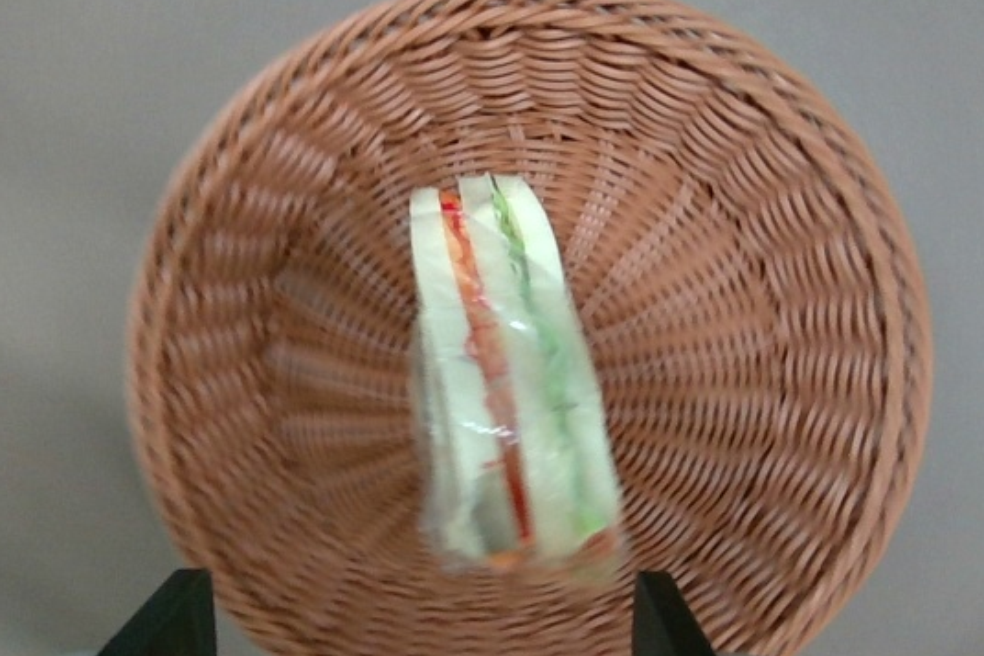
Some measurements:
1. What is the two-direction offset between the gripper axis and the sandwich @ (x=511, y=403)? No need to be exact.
right: 2 centimetres, up: 3 centimetres
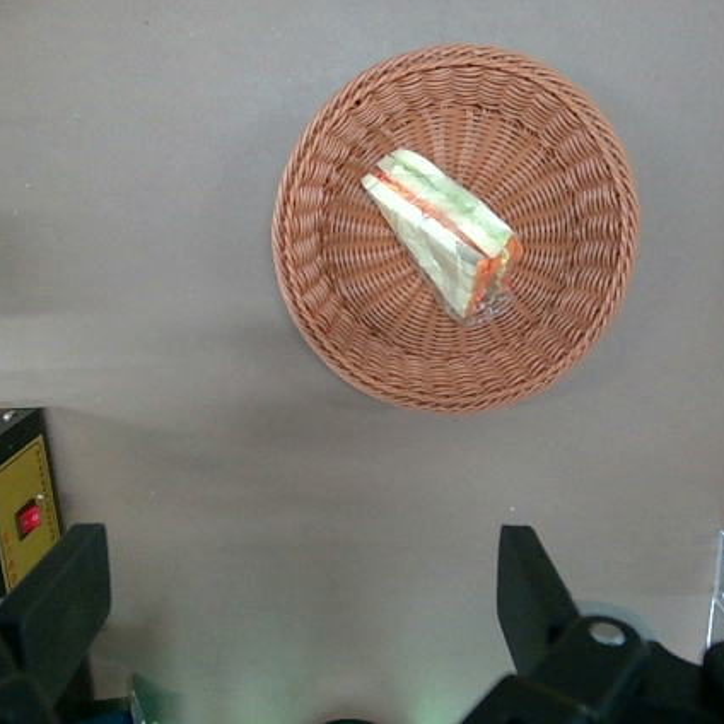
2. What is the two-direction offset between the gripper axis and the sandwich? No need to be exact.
right: 8 centimetres, up: 7 centimetres
